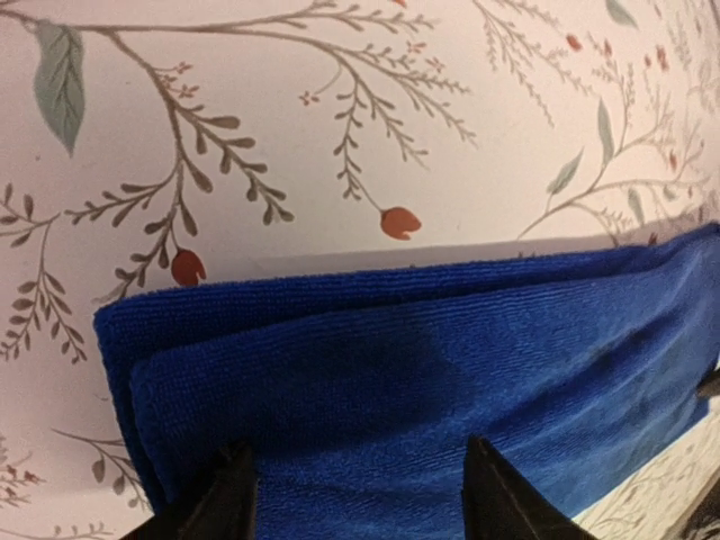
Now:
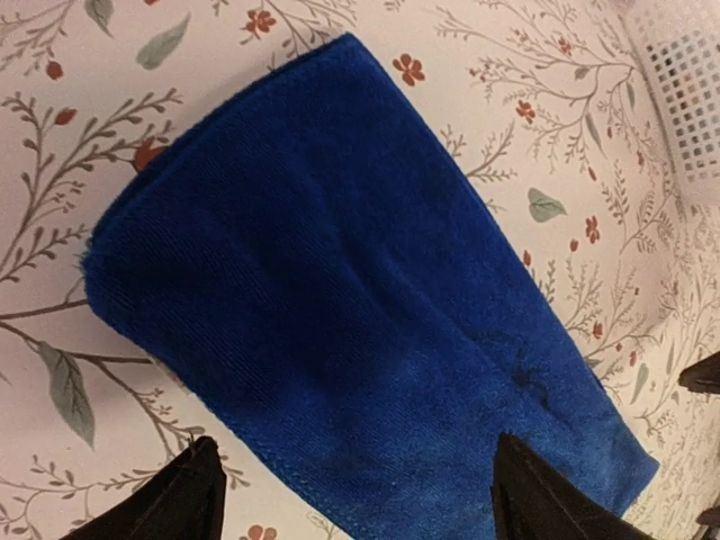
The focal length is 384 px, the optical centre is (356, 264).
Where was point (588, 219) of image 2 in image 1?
[658, 47]
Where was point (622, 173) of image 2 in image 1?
[683, 27]
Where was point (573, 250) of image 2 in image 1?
[647, 65]
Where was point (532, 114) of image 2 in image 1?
out of view
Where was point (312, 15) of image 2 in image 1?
out of view
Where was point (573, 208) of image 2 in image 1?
[643, 28]
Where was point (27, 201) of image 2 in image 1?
out of view
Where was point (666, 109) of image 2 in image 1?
out of view
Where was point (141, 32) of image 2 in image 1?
out of view
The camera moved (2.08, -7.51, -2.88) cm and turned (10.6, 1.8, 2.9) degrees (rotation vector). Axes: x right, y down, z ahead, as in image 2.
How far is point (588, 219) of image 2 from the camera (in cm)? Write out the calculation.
Same point in image 1: (658, 47)
Lens distortion: too large to triangulate
Estimated depth ≈ 20.0 cm
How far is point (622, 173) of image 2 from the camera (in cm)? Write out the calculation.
Same point in image 1: (683, 27)
Lens distortion: too large to triangulate
Estimated depth ≈ 22.2 cm
